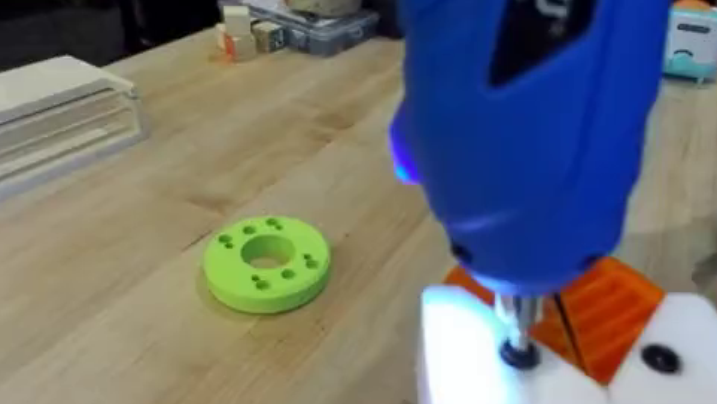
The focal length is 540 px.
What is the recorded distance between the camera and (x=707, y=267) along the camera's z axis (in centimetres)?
42.9

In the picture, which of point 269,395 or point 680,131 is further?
point 680,131

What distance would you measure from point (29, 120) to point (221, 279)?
0.250m

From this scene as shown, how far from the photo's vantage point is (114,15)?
131.27 inches

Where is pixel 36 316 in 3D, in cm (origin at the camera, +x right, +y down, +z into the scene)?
(-20.5, 7.4, 36.3)

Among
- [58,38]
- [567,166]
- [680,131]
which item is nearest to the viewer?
[567,166]

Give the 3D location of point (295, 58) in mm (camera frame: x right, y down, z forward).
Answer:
(-81, -188, 731)

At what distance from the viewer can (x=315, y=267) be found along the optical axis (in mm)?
388

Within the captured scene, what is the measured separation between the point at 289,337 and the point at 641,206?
0.352m

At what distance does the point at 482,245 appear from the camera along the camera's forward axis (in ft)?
0.329

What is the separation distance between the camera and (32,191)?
1.545ft

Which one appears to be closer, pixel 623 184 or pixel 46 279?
pixel 623 184

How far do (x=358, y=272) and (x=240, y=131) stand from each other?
237 mm

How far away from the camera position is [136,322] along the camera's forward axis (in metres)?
0.362

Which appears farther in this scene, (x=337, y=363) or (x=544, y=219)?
(x=337, y=363)

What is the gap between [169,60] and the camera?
70.3 centimetres

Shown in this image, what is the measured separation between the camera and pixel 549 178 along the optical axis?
0.086 meters

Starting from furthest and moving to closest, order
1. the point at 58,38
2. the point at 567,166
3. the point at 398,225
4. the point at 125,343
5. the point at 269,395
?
the point at 58,38 → the point at 398,225 → the point at 125,343 → the point at 269,395 → the point at 567,166

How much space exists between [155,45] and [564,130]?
2.886 meters

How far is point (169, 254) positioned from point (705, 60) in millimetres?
734

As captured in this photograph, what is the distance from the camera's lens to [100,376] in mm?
327

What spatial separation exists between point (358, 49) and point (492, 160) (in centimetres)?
71.9

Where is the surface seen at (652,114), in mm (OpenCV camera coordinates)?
(370, -111, 660)
